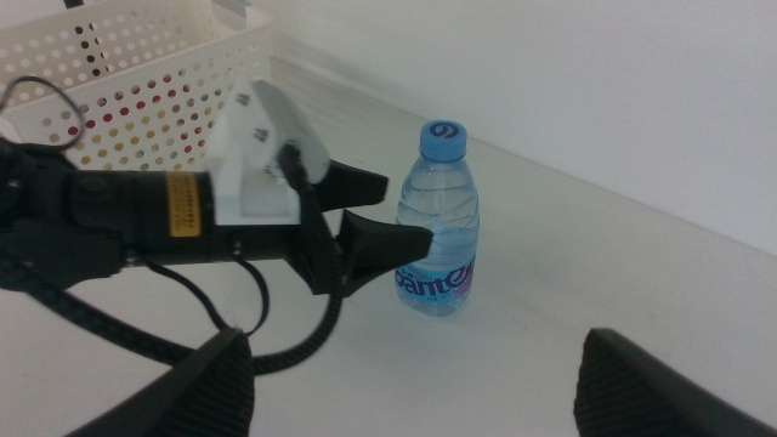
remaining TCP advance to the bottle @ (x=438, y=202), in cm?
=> 24.4 centimeters.
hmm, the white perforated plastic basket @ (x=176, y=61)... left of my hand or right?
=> Left.
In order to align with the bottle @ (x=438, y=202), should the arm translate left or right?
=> Right.
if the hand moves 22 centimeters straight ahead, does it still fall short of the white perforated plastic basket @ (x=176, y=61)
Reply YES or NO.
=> YES.
